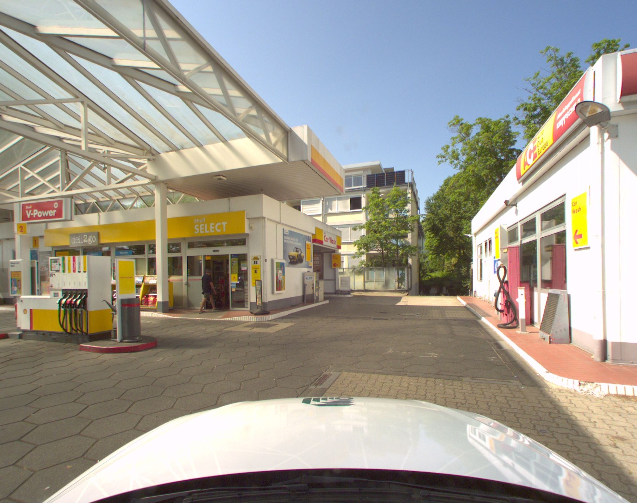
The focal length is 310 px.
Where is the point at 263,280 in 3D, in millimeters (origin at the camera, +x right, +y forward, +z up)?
(-2037, 11521, -1090)

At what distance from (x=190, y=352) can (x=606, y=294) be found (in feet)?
23.3

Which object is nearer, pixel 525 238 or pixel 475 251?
pixel 525 238

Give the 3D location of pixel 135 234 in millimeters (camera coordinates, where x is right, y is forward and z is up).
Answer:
(-7604, 13264, 654)

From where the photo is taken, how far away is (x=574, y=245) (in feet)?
18.1

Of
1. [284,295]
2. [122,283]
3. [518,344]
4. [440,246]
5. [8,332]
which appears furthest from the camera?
[440,246]

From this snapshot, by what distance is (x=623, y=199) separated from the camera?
14.9ft

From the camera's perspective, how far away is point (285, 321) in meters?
9.91

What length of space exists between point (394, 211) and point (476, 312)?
15.7 meters

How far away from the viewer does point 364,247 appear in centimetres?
2588

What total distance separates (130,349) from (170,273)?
283 inches

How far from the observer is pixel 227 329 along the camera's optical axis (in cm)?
857

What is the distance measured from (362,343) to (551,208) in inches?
194

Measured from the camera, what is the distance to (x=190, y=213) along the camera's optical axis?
12.5 meters

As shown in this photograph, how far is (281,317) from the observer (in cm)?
1060

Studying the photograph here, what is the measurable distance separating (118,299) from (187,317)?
4.69m

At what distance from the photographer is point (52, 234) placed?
14981 mm

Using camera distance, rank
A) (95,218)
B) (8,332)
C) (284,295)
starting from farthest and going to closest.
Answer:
(95,218) > (284,295) > (8,332)

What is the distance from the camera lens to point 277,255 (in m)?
12.7

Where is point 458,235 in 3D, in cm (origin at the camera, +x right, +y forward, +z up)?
(1552, 3480, 167)

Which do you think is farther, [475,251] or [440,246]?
[440,246]

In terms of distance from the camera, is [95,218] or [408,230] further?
[408,230]

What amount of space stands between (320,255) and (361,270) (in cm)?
617
